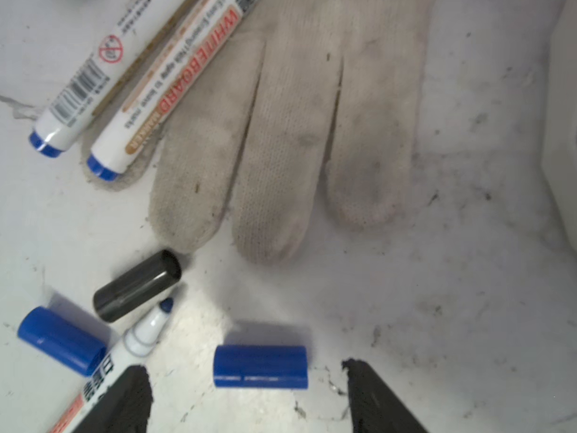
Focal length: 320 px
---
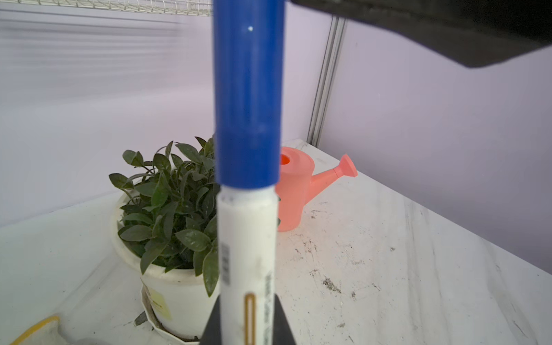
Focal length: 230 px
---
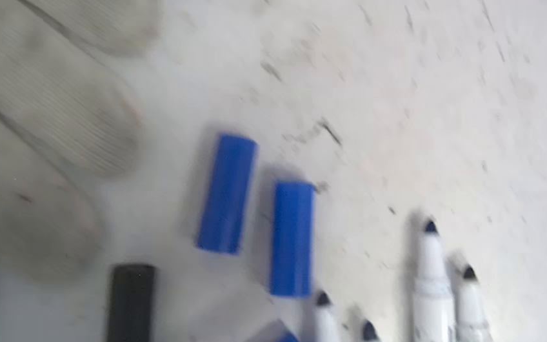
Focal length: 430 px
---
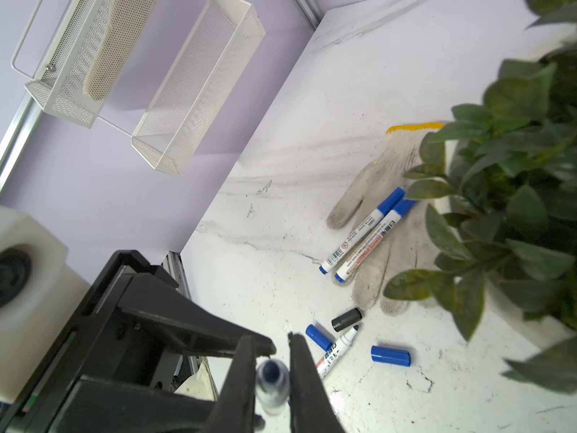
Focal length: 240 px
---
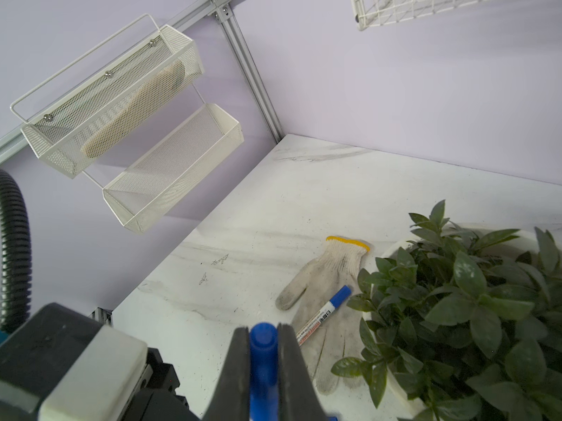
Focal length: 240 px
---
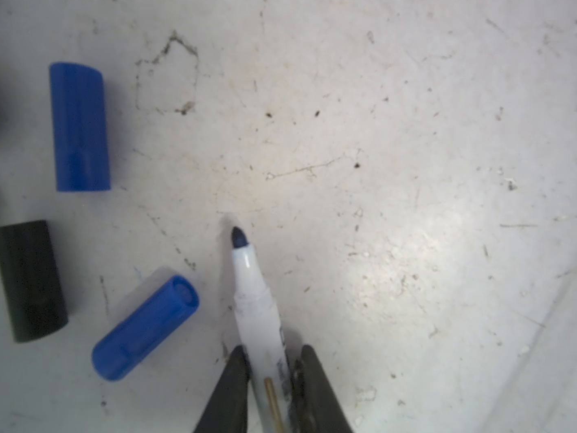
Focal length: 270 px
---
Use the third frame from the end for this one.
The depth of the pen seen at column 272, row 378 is 7.8 centimetres.
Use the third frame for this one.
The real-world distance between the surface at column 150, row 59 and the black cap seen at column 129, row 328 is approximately 7.8 centimetres.
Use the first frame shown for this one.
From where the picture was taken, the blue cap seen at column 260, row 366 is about 11.6 centimetres away.
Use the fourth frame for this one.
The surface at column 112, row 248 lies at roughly 61.1 centimetres from the camera.
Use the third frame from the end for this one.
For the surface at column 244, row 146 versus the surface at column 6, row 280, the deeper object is the surface at column 244, row 146.
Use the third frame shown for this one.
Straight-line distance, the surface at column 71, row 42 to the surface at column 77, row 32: 0.3 centimetres.
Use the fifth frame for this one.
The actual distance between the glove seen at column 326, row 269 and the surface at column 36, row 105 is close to 61.5 centimetres.
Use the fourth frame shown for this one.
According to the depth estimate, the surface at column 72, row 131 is 46.2 centimetres from the camera.
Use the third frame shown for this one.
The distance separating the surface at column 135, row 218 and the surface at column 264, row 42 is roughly 6.9 centimetres.
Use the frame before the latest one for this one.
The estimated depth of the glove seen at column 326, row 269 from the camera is 41.7 centimetres.
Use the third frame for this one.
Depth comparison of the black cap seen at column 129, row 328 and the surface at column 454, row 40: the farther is the surface at column 454, row 40.
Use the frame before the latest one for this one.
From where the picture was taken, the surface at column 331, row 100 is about 54.6 centimetres away.
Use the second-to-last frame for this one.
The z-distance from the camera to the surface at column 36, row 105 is 41.0 centimetres.
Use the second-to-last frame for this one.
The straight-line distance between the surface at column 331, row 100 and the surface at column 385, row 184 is 21.8 centimetres.
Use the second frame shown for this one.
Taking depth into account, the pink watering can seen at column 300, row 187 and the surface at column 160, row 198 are 25.0 centimetres apart.
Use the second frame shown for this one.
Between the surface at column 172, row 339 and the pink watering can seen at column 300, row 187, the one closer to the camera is the surface at column 172, row 339.
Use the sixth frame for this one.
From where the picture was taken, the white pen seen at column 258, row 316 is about 8.2 centimetres away.
